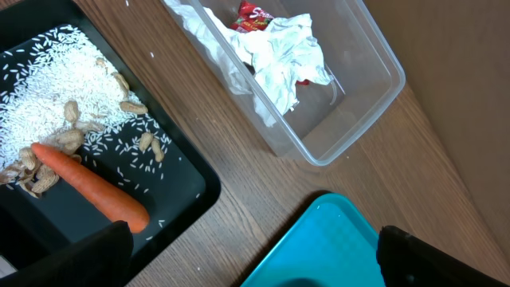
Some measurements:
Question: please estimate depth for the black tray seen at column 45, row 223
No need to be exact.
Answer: 26 cm

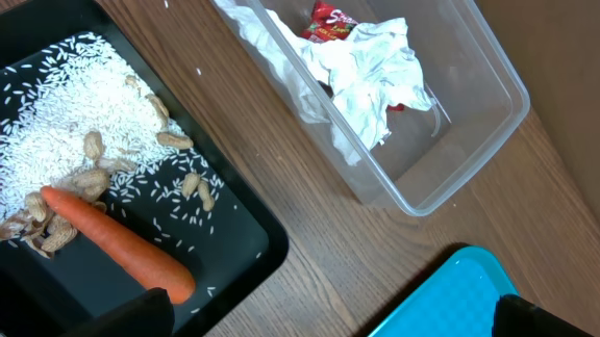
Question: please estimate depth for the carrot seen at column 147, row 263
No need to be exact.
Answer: 26 cm

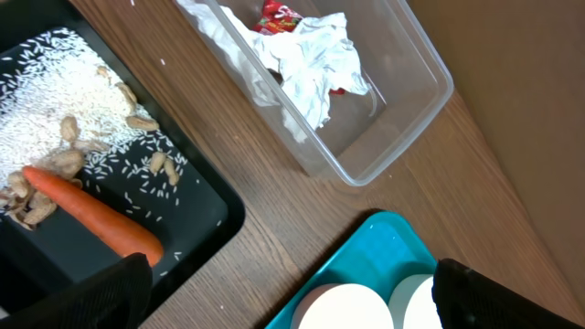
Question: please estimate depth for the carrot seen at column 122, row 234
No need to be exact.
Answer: 26 cm

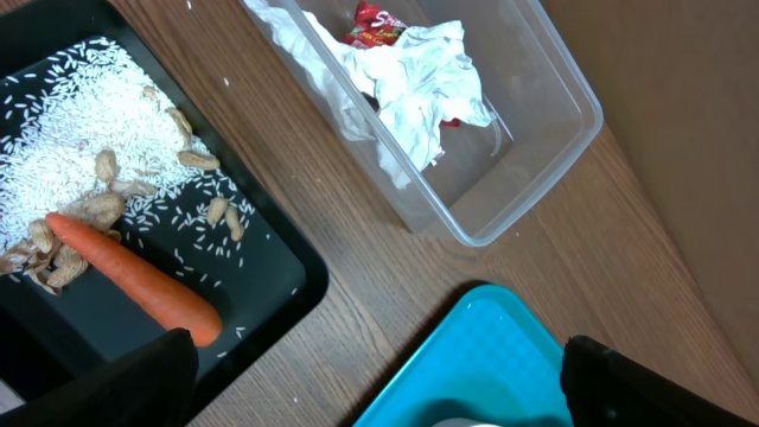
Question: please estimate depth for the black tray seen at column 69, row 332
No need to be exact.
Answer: 26 cm

